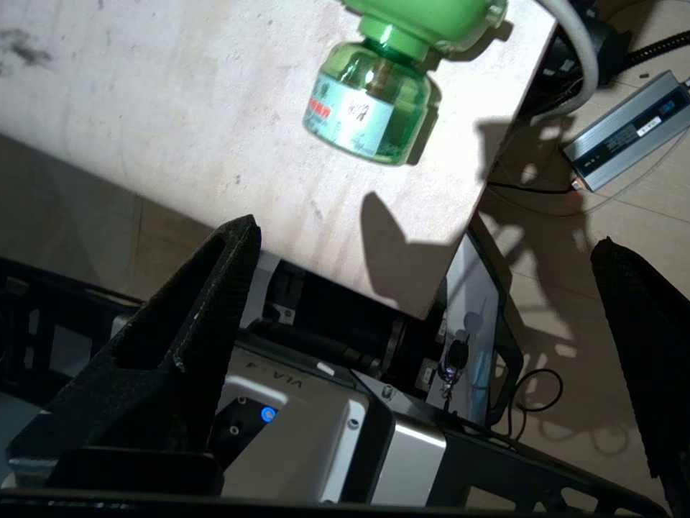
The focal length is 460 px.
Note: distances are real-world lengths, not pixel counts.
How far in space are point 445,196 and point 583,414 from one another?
0.980m

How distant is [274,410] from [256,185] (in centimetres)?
27.3

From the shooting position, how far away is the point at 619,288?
0.099 meters

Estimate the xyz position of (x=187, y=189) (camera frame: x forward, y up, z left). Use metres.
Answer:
(0.259, 0.038, 0.085)

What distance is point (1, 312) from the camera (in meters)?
0.554

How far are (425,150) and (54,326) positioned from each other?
51.1 cm

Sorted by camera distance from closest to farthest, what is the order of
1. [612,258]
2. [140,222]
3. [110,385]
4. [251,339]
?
[110,385]
[612,258]
[251,339]
[140,222]

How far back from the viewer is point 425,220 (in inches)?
8.79

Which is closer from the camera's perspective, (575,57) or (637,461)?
(575,57)

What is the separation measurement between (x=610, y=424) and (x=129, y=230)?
123.2cm

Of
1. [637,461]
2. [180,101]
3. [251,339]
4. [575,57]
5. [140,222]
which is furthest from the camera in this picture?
[140,222]

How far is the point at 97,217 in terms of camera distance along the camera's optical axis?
1.231 meters

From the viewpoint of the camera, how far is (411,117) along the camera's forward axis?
0.586 feet

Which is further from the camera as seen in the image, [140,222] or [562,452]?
[140,222]

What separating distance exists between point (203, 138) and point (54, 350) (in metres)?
0.439

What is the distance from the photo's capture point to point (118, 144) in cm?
26.2

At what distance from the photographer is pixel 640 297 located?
91 millimetres

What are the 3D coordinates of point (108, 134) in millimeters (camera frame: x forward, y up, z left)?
(262, 68, 128)

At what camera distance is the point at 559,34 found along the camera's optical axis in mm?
194

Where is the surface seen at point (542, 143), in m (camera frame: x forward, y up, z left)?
(0.868, 0.226, -0.385)

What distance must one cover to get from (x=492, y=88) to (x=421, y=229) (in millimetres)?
72

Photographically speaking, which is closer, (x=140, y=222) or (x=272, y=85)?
(x=272, y=85)

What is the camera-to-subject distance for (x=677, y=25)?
743 millimetres
